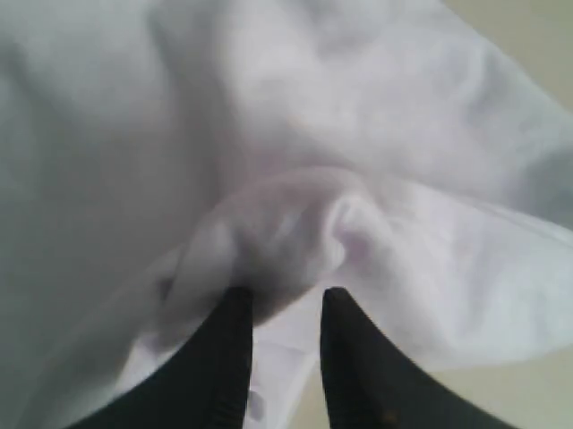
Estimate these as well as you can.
1. Please tell me the depth of the point at <260, 251> as seen from the camera. Answer in inches.
It's about 5.0 inches away.
2. Which one is closer up, the point at <132, 413> or the point at <248, 96>?
The point at <132, 413> is the nearer one.
3. Any idea how far the point at <260, 251> is from the point at <248, 96>, in inches?
Roughly 2.7 inches.
4. Relative to the camera, is the point at <358, 415> nearer than the point at <305, 405>? (yes/no)
yes
5. Figure out whether the point at <454, 415> or the point at <429, 138> is nearer the camera.
Pretty sure it's the point at <454, 415>.
6. Distance of the point at <454, 415> relative to the point at <305, 405>, in inches?
I get 5.1 inches.
